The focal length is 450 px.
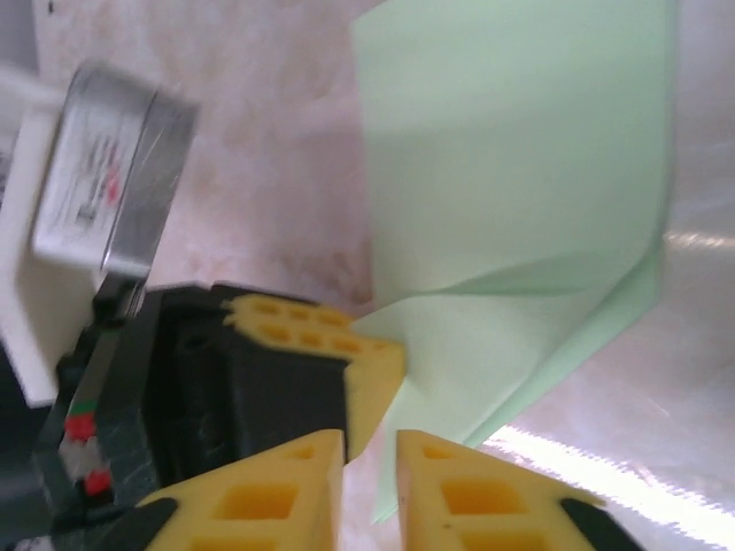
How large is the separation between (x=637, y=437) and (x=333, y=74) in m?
0.161

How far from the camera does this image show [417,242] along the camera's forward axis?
0.518ft

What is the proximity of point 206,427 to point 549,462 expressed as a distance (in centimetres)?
9.7

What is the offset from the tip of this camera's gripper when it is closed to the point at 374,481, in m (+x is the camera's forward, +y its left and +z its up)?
(0.090, -0.002, -0.047)

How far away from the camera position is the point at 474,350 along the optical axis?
14.6cm

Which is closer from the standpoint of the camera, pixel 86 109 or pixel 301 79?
pixel 86 109

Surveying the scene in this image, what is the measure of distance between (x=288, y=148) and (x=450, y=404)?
0.129 m

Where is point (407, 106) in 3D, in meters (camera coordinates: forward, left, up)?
(0.155, -0.014, 0.060)

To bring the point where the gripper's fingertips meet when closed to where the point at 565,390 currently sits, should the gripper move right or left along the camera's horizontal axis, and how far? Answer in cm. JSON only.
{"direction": "right", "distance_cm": 5.5}

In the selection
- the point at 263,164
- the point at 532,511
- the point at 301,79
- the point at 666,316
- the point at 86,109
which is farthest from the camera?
the point at 263,164

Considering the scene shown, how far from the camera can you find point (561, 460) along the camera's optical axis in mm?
130

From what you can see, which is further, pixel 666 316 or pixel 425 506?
pixel 666 316

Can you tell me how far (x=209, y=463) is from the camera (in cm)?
11.3

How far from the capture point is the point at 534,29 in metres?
0.123

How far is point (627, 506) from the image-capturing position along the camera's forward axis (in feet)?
0.387

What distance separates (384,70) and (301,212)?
69mm

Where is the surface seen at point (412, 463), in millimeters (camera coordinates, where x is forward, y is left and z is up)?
(74, -7, -30)

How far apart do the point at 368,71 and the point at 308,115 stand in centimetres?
3.6

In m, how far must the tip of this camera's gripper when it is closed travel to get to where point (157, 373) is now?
0.056

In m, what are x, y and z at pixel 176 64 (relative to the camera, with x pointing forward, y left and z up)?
(0.269, 0.115, 0.130)

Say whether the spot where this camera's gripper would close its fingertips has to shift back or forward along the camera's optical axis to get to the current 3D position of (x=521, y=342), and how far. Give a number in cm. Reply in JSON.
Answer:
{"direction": "forward", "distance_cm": 4.1}

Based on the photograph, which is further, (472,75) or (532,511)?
(472,75)

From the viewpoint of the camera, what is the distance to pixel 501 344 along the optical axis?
0.139 metres

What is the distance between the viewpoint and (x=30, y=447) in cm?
10.2

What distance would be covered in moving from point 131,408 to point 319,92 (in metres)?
0.142

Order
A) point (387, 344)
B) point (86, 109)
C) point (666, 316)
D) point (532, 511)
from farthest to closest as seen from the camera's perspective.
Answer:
point (387, 344)
point (666, 316)
point (86, 109)
point (532, 511)

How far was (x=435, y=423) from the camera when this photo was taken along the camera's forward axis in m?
0.160
